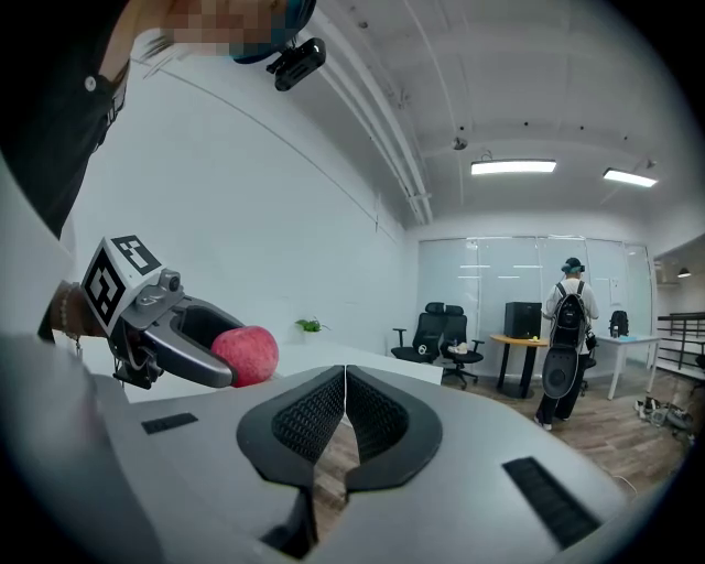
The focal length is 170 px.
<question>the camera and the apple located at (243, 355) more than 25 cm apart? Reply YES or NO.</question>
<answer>NO</answer>
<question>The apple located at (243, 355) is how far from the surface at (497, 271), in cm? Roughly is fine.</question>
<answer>about 334 cm</answer>
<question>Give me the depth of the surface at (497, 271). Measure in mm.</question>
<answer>about 2285 mm</answer>
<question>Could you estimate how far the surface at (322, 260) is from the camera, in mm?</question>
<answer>about 1319 mm</answer>
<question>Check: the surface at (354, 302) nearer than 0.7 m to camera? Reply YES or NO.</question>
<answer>NO</answer>
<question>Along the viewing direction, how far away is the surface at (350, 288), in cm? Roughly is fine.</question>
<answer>about 165 cm</answer>
